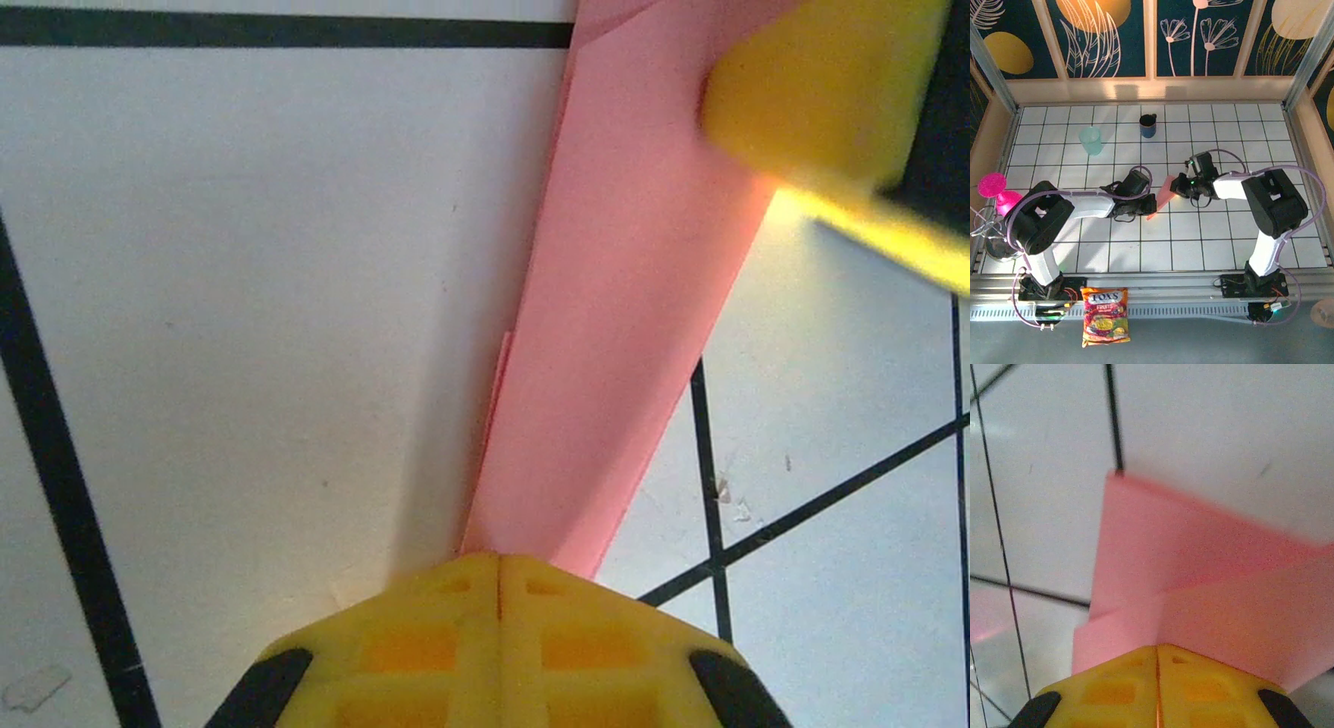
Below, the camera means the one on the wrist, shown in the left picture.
**Can you estimate how far the paper plane at <621, 303> is from the point at <924, 638> in mm? Number only.**
146

**How far does the camera sit from the paper plane at <621, 303> in mm? Number only.**
103

**Measure the point at <242, 637> to the point at <159, 692>, straight line. Use mm. Number only.**
11

